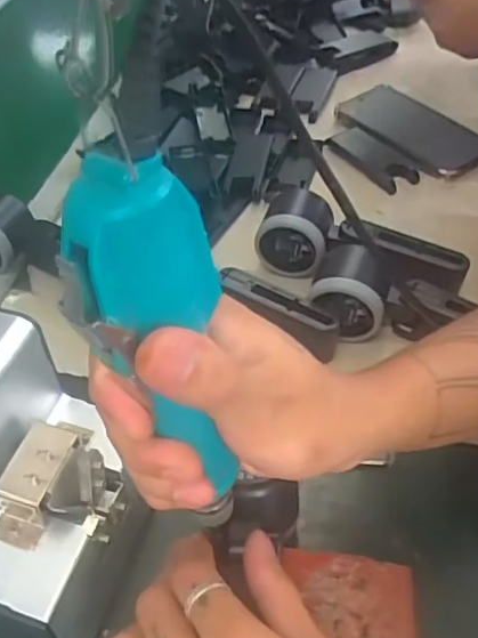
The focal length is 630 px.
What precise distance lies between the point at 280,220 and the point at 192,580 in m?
0.318

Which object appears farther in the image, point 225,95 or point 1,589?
point 225,95

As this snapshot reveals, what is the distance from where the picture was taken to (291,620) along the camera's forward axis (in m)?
0.277

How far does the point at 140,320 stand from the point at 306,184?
0.460 metres

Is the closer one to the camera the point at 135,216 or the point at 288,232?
the point at 135,216

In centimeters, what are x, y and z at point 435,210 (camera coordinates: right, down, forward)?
(18.4, -10.2, 61.3)

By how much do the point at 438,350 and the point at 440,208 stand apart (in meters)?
0.331

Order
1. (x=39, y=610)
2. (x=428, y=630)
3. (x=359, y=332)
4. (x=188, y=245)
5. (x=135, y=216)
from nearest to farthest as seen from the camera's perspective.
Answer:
1. (x=135, y=216)
2. (x=188, y=245)
3. (x=39, y=610)
4. (x=428, y=630)
5. (x=359, y=332)

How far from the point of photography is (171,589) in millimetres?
274

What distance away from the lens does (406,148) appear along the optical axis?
2.195 ft

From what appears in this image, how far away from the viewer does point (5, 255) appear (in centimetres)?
55.5

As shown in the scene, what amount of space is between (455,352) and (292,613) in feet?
0.484

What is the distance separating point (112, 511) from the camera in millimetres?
341

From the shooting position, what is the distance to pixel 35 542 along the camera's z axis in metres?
0.310

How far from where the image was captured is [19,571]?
0.300 metres

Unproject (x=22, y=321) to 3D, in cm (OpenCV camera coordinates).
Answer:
(-11.5, 0.1, 32.9)

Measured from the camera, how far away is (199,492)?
25.5cm

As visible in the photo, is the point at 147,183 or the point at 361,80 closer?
the point at 147,183

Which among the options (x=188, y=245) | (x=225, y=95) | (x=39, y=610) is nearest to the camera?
(x=188, y=245)

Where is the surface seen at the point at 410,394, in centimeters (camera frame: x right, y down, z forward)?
(7.9, 3.5, 29.9)

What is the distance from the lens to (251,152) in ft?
2.257

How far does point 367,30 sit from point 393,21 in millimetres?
42

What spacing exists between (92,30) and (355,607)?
0.946 feet
